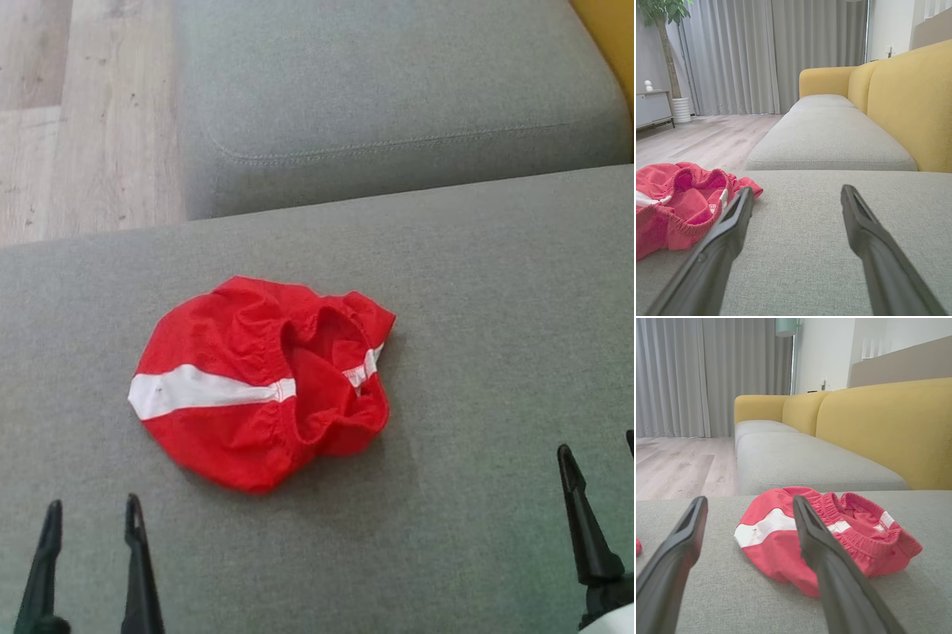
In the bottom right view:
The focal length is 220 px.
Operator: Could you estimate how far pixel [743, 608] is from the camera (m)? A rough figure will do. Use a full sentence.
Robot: The z-distance from the camera to pixel [743, 608] is 0.20 m.
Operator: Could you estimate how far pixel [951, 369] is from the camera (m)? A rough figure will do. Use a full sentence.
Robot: The z-distance from the camera to pixel [951, 369] is 1.09 m.
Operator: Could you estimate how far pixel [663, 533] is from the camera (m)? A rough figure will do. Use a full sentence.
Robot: The z-distance from the camera to pixel [663, 533] is 0.30 m.
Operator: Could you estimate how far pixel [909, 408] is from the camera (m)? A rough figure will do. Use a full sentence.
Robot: The z-distance from the camera to pixel [909, 408] is 0.90 m.
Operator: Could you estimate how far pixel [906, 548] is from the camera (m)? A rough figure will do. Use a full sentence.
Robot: The z-distance from the camera to pixel [906, 548] is 0.25 m.
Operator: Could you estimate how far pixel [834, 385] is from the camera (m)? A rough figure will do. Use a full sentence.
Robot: The z-distance from the camera to pixel [834, 385] is 2.16 m.
